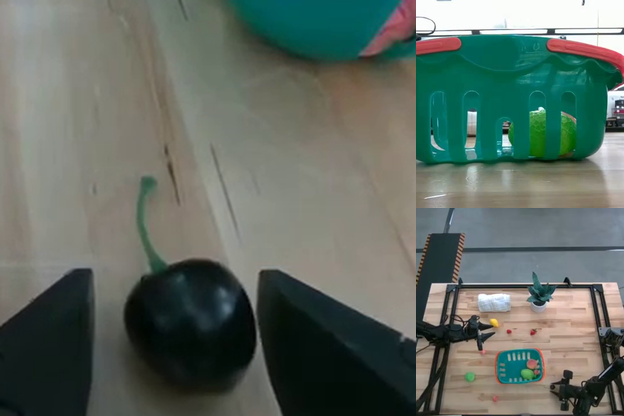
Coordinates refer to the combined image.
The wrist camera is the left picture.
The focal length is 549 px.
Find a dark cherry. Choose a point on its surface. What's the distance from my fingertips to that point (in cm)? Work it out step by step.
Where the fingertips would meet: at (192, 294), depth ≈ 10.9 cm
Dark cherry: at (190, 324), depth ≈ 9.8 cm
Ahead = object depth − fingertip depth = 9.8 − 10.9 = -1.1 cm
Right of the fingertips ≈ -0.2 cm
Down from the fingertips ≈ 0.4 cm
Total distance = √(ahead² + right² + down²) = √((-1.1)² + (-0.2)² + 0.4²) = 1.2 cm
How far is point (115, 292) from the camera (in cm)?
11.9
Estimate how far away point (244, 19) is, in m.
0.179
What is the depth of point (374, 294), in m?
0.126
